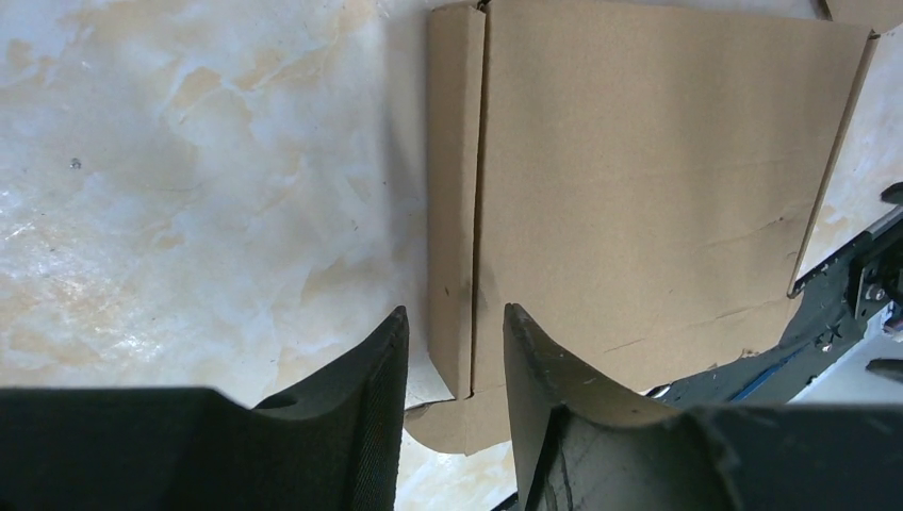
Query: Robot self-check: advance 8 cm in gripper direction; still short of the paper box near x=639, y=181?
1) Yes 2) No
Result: 2) No
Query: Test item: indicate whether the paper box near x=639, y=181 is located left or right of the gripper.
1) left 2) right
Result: 2) right
